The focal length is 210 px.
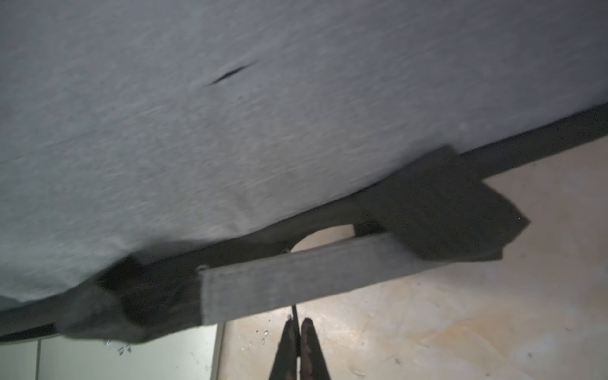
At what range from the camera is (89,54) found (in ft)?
0.380

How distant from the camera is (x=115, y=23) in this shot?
0.116m

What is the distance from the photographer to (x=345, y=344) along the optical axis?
14.7 centimetres

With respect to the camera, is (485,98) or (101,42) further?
(101,42)

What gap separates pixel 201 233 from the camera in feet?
0.317

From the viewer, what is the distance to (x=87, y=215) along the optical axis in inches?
3.88

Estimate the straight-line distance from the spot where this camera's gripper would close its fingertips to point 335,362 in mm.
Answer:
81

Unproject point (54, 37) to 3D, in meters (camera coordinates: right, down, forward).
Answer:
(-0.139, -0.085, 0.120)

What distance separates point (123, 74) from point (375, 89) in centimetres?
12.5

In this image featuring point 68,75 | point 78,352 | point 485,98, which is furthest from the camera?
point 78,352

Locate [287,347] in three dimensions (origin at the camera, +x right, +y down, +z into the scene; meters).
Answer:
(-0.004, 0.048, 0.073)

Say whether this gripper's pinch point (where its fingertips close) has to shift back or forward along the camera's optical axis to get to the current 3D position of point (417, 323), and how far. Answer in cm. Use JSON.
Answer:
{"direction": "forward", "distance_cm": 4.0}

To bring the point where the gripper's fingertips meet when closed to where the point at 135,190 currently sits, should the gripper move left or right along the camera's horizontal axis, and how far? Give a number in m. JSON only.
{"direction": "left", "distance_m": 0.076}

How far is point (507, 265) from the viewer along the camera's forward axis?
122 mm

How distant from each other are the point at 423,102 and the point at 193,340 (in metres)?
0.216

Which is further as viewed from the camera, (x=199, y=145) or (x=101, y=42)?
(x=101, y=42)

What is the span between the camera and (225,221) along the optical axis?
3.81 inches

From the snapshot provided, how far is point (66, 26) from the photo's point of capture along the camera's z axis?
12.1 centimetres

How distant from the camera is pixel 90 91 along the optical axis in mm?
110

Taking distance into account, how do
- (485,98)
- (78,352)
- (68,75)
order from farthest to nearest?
(78,352) → (68,75) → (485,98)

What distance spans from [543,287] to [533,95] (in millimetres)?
98

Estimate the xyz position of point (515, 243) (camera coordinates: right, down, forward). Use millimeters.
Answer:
(122, 24, 121)

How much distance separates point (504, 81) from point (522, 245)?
0.086 meters

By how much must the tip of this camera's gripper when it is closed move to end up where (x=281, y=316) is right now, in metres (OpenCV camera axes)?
(-0.014, 0.031, 0.064)
